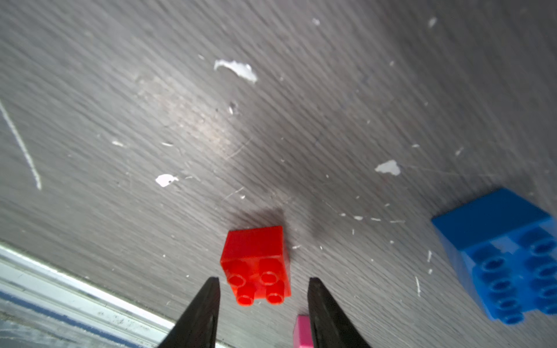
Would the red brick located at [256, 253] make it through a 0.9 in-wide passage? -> No.
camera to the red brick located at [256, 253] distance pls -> Roughly 3.8 in from the viewpoint.
